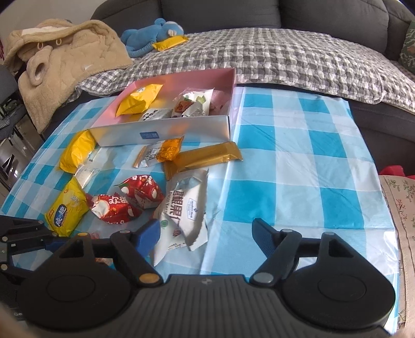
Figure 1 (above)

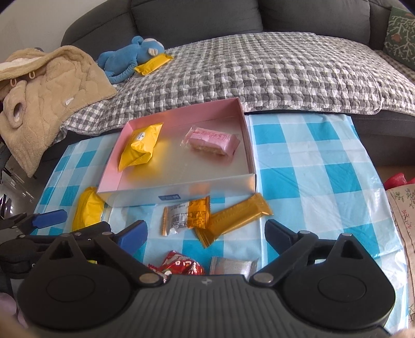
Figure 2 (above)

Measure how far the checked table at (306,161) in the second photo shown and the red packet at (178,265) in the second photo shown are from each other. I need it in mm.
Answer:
247
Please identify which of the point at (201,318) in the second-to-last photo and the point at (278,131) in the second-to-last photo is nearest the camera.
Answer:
point at (201,318) in the second-to-last photo
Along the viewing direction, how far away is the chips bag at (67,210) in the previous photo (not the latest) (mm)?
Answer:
216
